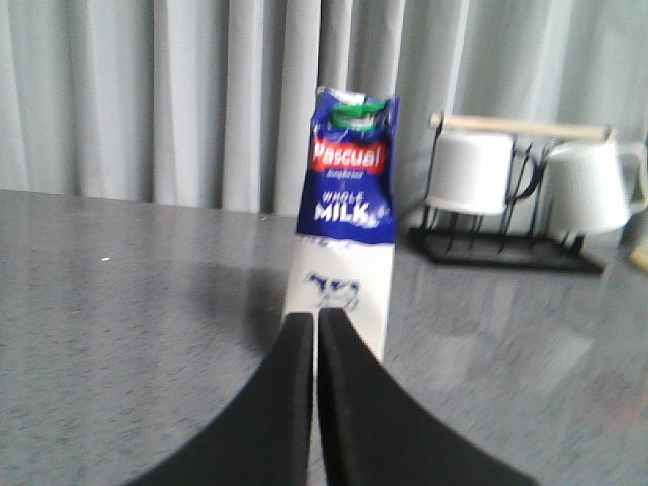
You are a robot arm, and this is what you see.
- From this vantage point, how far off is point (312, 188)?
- Roughly 31.8 cm.
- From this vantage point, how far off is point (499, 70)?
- Roughly 72.6 cm.
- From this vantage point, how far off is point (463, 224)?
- Roughly 71.9 cm.
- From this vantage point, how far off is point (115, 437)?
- Roughly 28.3 cm.
